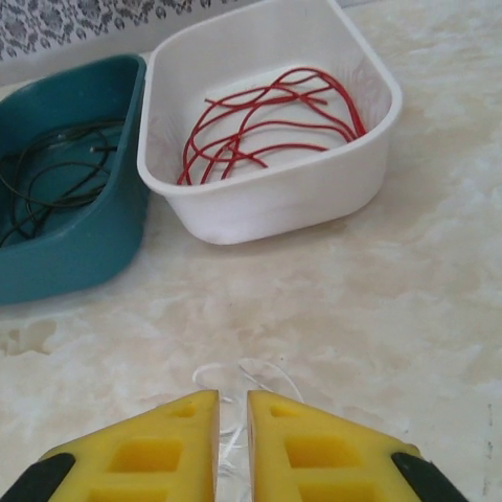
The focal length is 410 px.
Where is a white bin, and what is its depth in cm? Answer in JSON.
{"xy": [234, 51], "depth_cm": 39.7}
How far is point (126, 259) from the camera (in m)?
0.288
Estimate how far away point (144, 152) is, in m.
0.264
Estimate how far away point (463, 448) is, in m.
0.172
